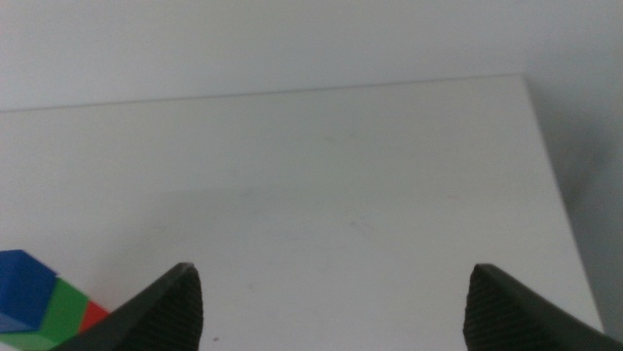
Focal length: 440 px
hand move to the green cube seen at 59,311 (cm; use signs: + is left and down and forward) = [+22.5, +17.1, +21.8]
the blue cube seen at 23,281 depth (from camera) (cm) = 35.3
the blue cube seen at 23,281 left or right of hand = left
